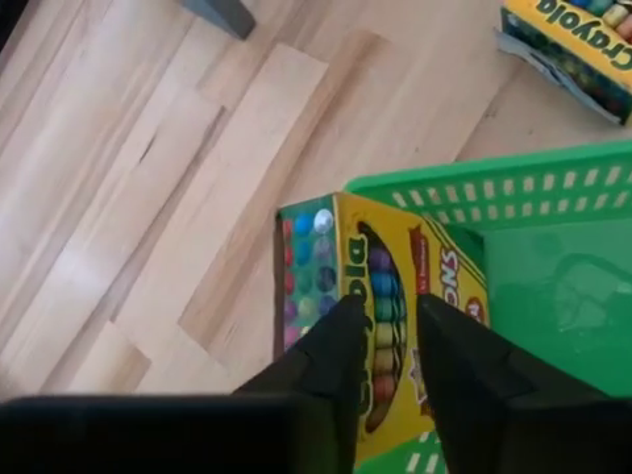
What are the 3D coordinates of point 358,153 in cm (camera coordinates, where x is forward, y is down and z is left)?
(23.2, -4.6, -2.4)

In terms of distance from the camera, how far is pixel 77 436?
0.037 metres

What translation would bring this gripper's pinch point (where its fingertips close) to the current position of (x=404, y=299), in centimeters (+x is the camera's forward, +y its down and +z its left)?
(1.5, -0.2, -0.6)

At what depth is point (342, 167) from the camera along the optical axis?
23.5 cm

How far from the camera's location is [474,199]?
160 mm

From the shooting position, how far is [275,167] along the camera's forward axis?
253 mm

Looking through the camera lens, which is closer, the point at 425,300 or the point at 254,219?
the point at 425,300

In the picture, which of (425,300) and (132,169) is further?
(132,169)

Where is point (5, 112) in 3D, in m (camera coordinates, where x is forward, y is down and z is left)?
(0.372, -0.102, 0.254)

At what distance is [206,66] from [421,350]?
256 mm

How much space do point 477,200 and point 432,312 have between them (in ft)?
0.280

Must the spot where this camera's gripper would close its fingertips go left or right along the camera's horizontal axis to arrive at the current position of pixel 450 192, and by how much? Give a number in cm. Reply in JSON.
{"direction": "right", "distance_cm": 3.0}

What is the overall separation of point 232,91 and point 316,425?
10.21 inches

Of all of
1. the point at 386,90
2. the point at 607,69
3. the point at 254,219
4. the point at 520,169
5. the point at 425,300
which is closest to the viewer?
the point at 425,300

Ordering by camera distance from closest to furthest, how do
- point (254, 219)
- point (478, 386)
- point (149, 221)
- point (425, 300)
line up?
point (478, 386)
point (425, 300)
point (254, 219)
point (149, 221)

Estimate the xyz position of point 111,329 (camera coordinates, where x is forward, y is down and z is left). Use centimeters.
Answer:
(28.3, 5.9, 13.0)

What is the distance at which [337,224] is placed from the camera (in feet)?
0.347

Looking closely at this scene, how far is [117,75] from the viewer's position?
1.060 ft

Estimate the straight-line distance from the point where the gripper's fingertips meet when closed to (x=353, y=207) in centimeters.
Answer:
3.0

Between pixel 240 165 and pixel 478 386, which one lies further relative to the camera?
pixel 240 165

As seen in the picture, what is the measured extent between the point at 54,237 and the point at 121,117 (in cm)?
9.8

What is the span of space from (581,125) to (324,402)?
7.61 inches

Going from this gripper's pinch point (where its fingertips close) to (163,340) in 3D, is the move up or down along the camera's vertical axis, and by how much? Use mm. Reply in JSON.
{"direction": "down", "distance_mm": 42}

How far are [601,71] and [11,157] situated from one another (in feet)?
1.333

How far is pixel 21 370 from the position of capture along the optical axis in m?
0.310

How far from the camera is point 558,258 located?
181mm

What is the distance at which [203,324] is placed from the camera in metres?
0.255
